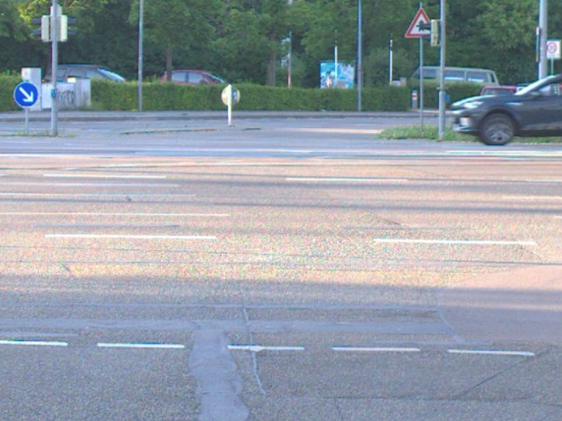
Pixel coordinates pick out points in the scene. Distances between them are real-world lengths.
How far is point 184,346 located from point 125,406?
2.87 m

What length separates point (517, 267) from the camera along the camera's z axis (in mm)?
22954

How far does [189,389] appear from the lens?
14147 mm

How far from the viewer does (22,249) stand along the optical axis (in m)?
23.3

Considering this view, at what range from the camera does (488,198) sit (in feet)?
103

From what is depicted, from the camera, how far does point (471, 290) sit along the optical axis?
2058 cm

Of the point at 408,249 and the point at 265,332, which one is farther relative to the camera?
the point at 408,249

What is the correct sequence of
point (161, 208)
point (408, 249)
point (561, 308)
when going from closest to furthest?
point (561, 308) → point (408, 249) → point (161, 208)

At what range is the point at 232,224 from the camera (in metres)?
26.7

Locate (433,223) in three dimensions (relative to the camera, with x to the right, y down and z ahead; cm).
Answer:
(153, 13, 2764)

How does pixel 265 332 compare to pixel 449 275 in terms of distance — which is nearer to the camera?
pixel 265 332

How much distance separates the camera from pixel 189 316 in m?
17.7

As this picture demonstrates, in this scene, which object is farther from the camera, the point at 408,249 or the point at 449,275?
the point at 408,249

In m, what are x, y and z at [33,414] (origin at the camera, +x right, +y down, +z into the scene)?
(-1.17, 0.96, 12.96)

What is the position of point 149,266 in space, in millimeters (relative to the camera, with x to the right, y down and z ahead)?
(-1052, 443, 21899)

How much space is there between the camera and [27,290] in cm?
1928

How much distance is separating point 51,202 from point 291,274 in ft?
27.8

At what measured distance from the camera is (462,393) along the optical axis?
46.6 ft

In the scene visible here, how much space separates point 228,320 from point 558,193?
49.4 feet

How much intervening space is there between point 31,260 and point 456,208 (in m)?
8.06

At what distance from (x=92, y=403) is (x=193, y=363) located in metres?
1.81

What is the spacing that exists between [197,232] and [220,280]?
5.08 m

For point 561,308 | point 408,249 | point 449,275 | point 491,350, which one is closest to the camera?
point 491,350
